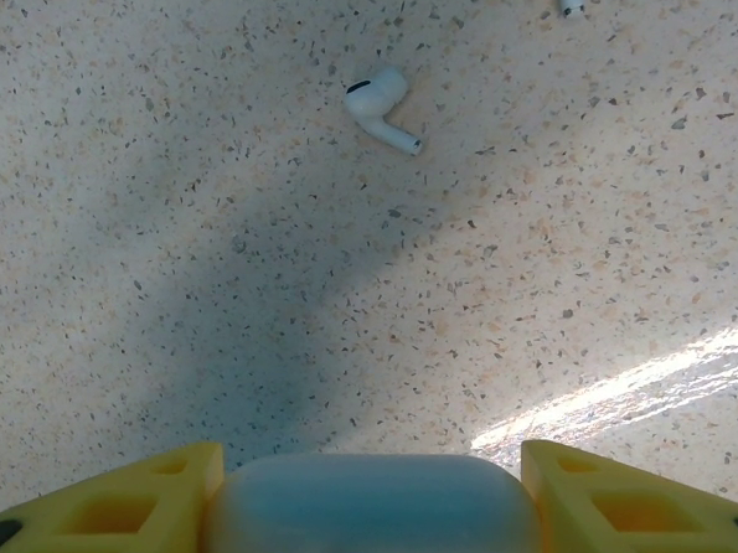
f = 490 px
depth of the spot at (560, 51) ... 158 millimeters.
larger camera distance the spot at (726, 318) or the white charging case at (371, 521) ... The spot at (726, 318).
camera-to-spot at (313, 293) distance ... 208 millimeters.
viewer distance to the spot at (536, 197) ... 171 millimeters.
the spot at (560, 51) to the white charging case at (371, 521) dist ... 152 millimeters.
